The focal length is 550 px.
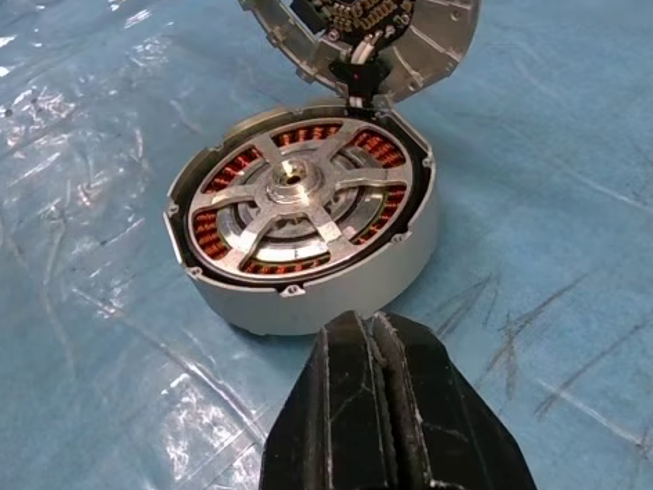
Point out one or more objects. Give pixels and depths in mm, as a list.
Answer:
- housing [287, 299]: 161 mm

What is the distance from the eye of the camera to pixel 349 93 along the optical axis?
20.3 centimetres

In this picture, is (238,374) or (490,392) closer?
(490,392)

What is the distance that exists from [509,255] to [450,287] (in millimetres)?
23

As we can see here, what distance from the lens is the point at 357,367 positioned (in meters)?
0.076

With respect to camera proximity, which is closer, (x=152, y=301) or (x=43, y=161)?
(x=152, y=301)

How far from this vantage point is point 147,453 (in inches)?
6.76

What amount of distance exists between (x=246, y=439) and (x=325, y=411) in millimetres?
108

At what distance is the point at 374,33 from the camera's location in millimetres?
186

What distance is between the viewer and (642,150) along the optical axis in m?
0.206

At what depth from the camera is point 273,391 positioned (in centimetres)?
17.5

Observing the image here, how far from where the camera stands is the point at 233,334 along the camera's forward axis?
0.195 m

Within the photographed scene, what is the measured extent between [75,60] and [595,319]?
367 millimetres

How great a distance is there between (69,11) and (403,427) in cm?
48.2

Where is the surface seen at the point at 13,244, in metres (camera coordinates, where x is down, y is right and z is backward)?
(0.000, -0.152, -0.258)

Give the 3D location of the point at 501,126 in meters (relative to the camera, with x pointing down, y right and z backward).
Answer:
(-0.049, 0.072, -0.231)

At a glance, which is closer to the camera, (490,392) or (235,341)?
(490,392)

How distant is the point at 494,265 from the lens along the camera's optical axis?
0.614 ft
